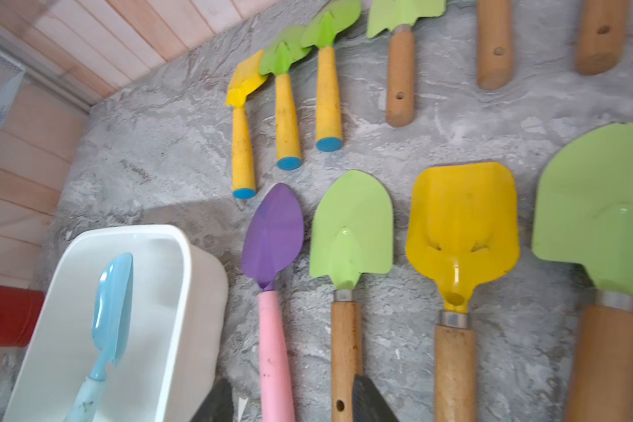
The distance from the fingertips to the shovel at (113, 304) is 21.6 centimetres.
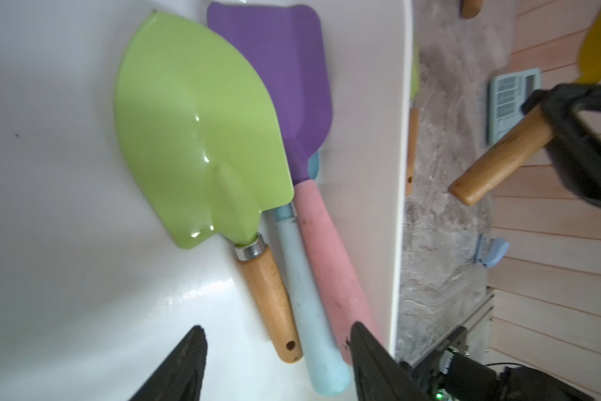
The distance from the fingertips to the purple-bladed pink-handled shovel at (289, 70) is 13.5 centimetres.
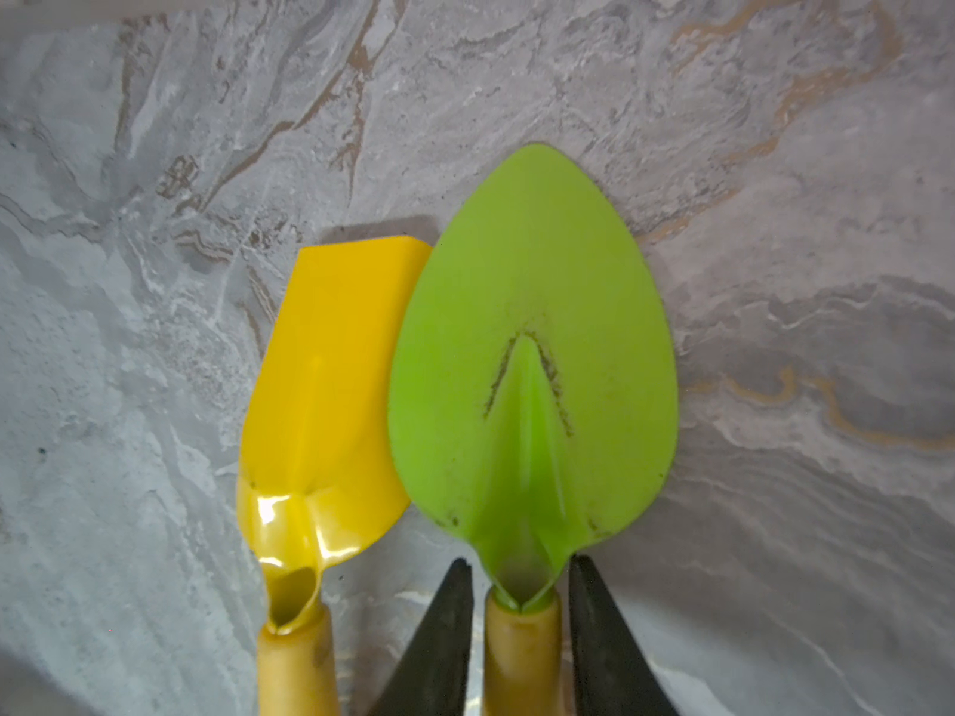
The distance from the fingertips to the green shovel at (532, 348) is 5.2 centimetres.
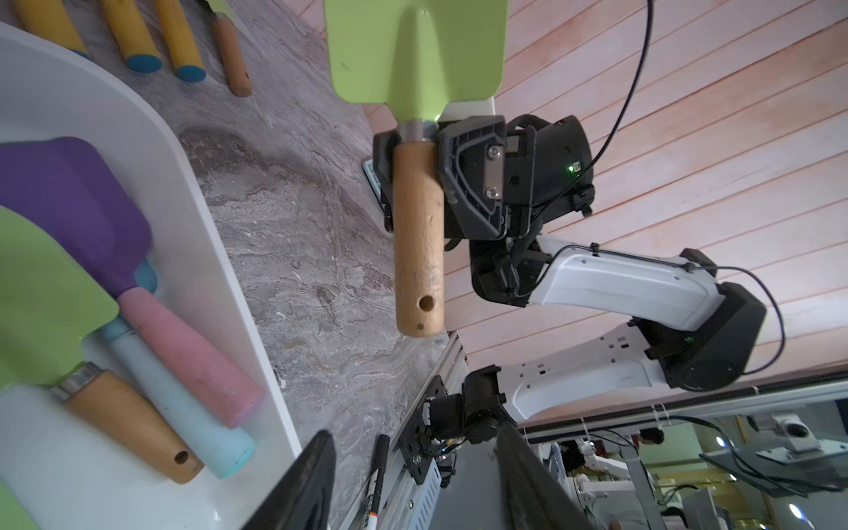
The distance from the fingertips to the green shovel is 7.0 centimetres.
